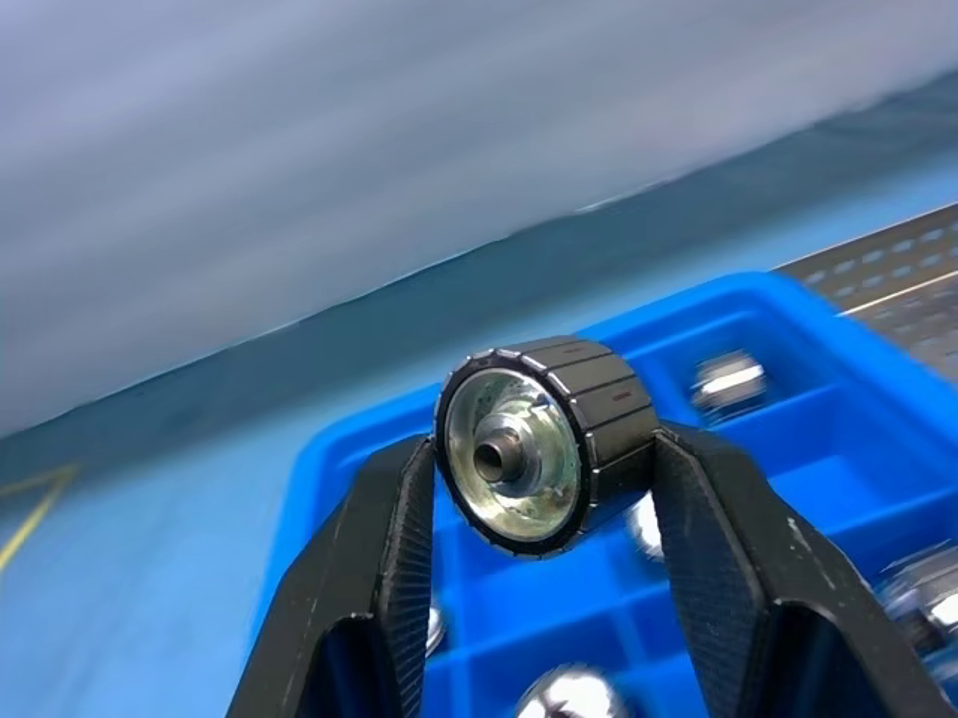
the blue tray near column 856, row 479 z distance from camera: 20.6 cm
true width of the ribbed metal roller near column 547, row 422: 3.9 cm
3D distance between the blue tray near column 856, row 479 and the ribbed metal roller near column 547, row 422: 16.9 cm
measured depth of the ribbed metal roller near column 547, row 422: 9.4 cm
